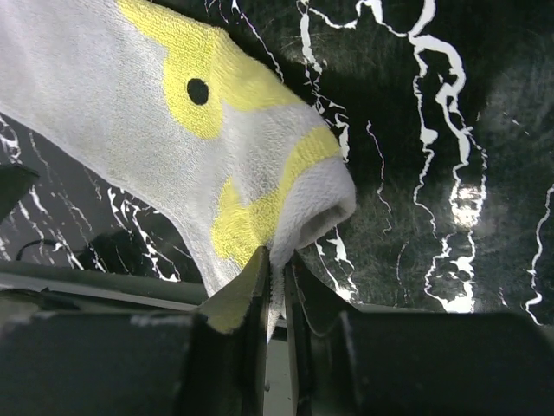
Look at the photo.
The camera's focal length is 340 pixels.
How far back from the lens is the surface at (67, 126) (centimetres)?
About 23.9 centimetres.

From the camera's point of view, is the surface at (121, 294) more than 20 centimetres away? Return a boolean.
true

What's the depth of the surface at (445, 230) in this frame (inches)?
The depth is 6.6 inches.

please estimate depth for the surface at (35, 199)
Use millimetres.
Looks like 316 millimetres.

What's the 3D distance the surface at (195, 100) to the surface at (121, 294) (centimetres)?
Around 22.8 centimetres, point to point.

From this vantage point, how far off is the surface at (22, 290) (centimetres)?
The depth is 41.6 centimetres.

